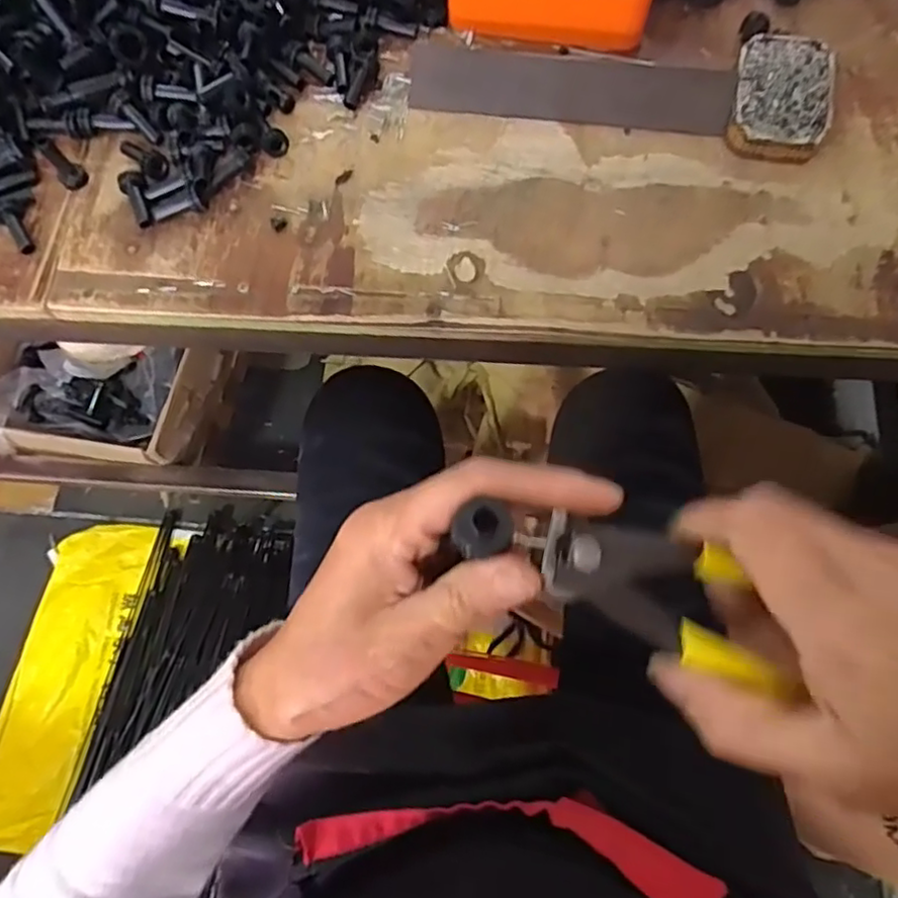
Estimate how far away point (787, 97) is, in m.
0.423
